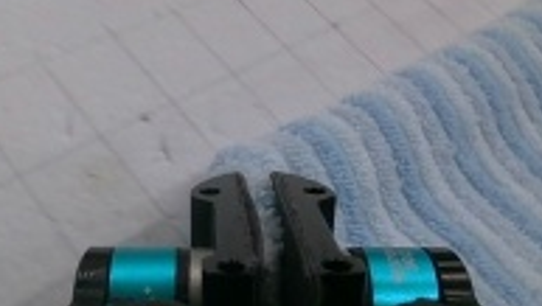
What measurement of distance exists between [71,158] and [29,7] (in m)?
0.046

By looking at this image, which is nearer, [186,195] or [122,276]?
[122,276]

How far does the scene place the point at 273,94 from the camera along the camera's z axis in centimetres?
15.4

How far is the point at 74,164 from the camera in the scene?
0.401 feet

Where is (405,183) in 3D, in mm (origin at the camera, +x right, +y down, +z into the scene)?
(30, 7, 143)

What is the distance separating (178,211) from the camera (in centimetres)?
12.4

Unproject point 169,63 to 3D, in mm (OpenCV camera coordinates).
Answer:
(-25, -22, 149)

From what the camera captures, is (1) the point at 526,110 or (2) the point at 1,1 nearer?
(2) the point at 1,1

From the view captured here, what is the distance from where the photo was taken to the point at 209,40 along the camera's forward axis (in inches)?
6.23

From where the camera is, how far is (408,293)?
0.267ft

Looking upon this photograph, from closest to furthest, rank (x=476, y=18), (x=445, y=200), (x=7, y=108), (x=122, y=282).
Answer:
(x=122, y=282)
(x=7, y=108)
(x=445, y=200)
(x=476, y=18)

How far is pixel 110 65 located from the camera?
142 mm

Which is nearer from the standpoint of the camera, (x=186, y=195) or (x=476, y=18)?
(x=186, y=195)

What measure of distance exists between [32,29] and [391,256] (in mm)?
101

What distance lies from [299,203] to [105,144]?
0.171 feet

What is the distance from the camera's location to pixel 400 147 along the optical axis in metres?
0.148

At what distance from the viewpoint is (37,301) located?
0.336 ft

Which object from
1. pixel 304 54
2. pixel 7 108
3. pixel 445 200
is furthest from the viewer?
pixel 304 54

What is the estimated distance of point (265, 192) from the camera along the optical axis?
113 millimetres

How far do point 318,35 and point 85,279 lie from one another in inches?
4.51

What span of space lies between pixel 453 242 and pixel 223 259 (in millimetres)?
73

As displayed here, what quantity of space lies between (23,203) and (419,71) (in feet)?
0.363

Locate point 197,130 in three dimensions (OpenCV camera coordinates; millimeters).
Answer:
(-17, -5, 139)
